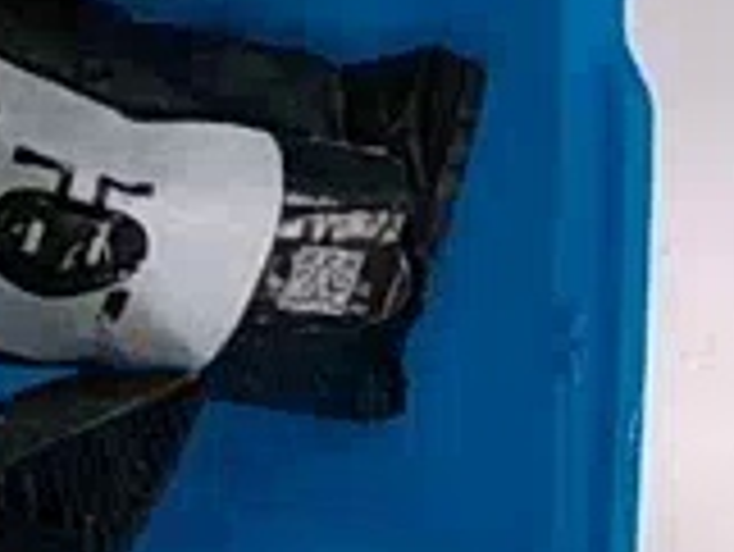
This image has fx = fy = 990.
Seen from the camera, the surface at (398, 161) lies at a depth of 19 cm.
In camera coordinates, the surface at (184, 148) has a depth of 17 cm.
The z-distance from the camera to the surface at (576, 403) is 18 cm.
Taking depth into account, the surface at (444, 412) and the surface at (184, 148) are 8 cm apart.
The surface at (444, 412) and the surface at (239, 216) differ in depth, and the closer of them is the surface at (239, 216).
The distance from the camera to the surface at (362, 47) comes out to 22 cm.
